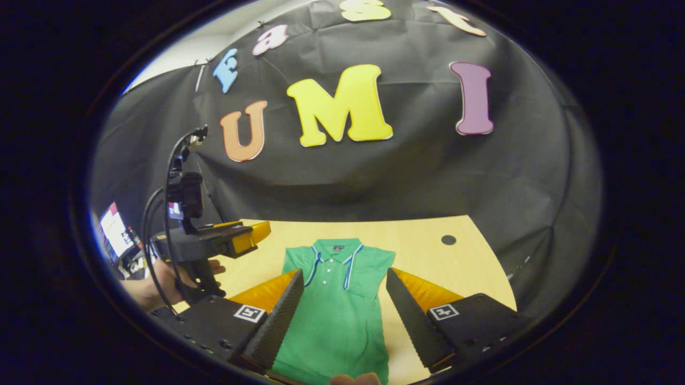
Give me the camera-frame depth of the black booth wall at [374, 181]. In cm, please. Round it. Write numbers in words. sixty-one centimetres
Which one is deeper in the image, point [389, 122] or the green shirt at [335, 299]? point [389, 122]
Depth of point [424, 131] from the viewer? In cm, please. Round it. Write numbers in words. forty-six centimetres
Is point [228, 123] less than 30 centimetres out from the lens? no
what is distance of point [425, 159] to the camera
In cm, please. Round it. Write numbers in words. fifty-one centimetres
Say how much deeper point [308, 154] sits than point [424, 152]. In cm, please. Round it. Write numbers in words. twelve centimetres
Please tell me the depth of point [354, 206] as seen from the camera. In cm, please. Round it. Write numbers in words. sixty-nine centimetres
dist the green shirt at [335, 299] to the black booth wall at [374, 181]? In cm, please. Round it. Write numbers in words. forty-five centimetres
